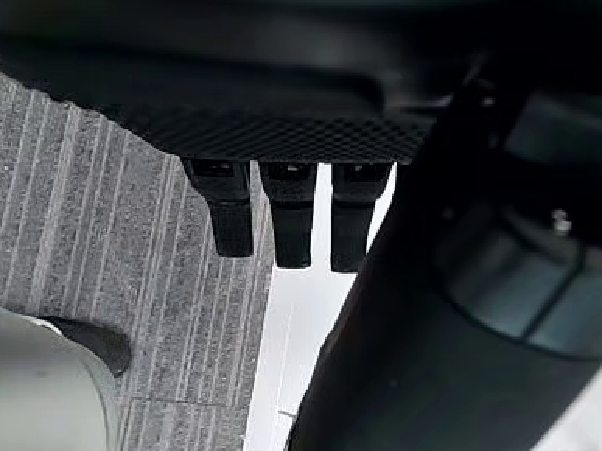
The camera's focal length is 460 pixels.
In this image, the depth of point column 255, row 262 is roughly 64.5 centimetres.
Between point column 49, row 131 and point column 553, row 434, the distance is 58.8 centimetres.
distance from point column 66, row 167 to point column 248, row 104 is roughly 57.9 centimetres
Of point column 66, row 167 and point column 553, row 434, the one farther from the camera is point column 66, row 167.
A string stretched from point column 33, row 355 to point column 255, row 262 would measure 49.3 centimetres.
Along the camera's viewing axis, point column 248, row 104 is 6.0 centimetres out.
